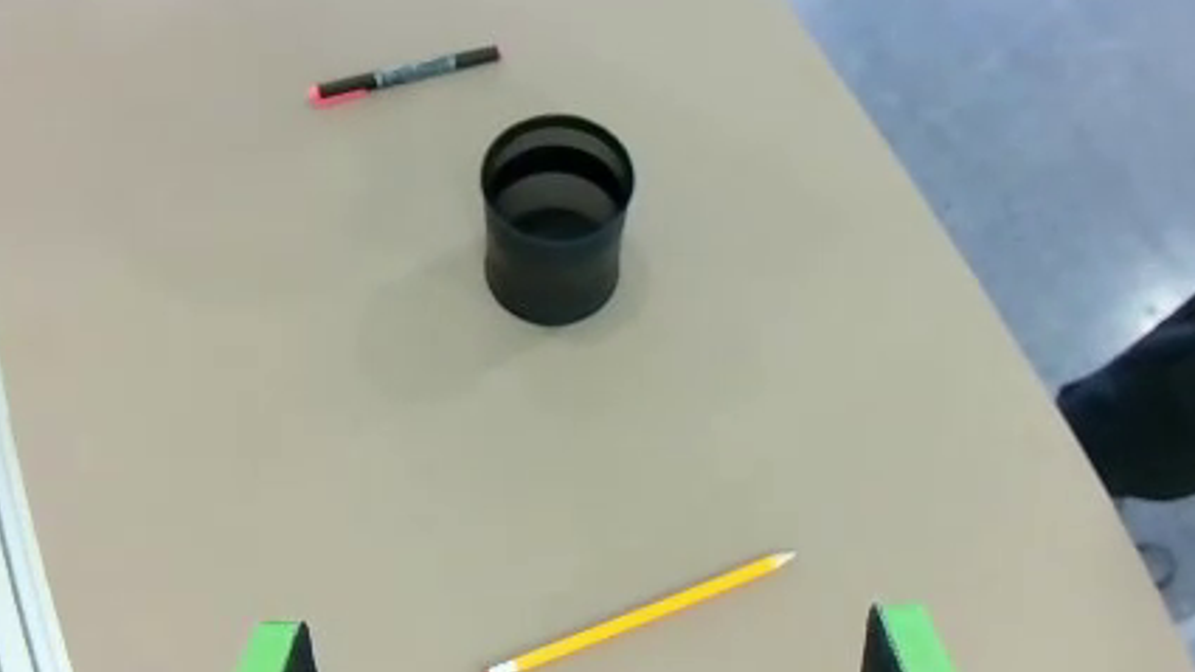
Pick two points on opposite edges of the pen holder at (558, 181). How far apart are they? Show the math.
Actual span ≈ 12.0 cm
Edge pixels: (558, 116), (558, 324)
Apparent span = 324 - 116 = 208 px
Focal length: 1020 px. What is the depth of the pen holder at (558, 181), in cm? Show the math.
Distance = focal length × actual span / apparent span = 1020 × 12.0 / 208 = 58.8 cm
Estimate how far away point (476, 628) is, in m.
0.531
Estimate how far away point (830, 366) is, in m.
0.603
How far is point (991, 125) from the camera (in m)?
1.898
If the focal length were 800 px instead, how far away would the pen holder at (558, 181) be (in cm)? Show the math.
Distance = focal length × actual span / apparent span = 800 × 12.0 / 208 = 46.2 cm
